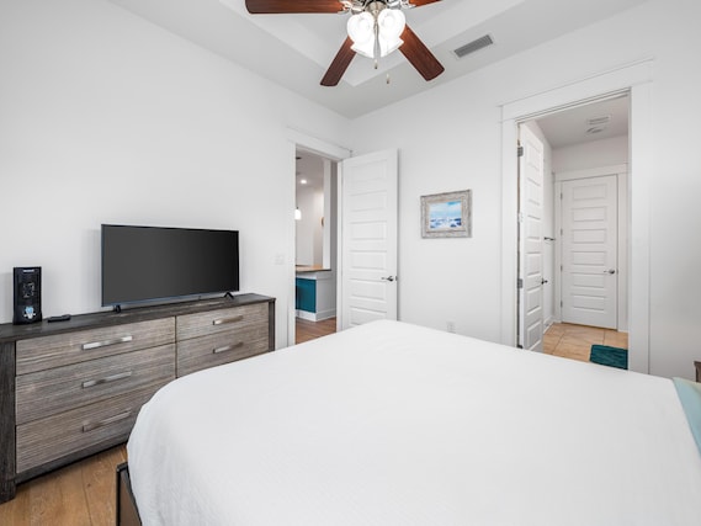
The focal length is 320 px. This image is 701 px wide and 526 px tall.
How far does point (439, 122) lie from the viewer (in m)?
3.22

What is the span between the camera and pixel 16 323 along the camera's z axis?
1730 millimetres

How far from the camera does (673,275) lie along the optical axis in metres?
2.09

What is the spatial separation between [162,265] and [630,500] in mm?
2563

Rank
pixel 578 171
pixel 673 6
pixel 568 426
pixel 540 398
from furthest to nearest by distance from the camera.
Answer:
pixel 578 171, pixel 673 6, pixel 540 398, pixel 568 426

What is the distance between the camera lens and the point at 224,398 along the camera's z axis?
1.08 meters

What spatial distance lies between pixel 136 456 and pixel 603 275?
586cm

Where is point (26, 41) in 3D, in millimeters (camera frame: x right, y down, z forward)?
(-1930, -1322, 1858)

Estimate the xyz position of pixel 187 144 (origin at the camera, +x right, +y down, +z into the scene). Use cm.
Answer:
(-132, -96, 255)

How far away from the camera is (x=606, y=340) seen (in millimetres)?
4199

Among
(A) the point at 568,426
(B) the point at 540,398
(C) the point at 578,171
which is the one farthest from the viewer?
(C) the point at 578,171

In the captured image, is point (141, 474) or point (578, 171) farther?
point (578, 171)

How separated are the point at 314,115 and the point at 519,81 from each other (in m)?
2.04

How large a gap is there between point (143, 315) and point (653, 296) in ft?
11.0

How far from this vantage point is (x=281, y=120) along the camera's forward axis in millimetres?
3224

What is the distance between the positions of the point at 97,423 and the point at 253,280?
5.01ft

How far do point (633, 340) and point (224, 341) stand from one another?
2928 mm

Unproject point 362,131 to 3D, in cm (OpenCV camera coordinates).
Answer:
(15, -163, 390)

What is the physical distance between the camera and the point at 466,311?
3.05m

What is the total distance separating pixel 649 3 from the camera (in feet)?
7.02

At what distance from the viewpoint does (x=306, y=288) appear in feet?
18.1

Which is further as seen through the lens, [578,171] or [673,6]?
[578,171]

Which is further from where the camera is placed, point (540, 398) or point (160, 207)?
point (160, 207)
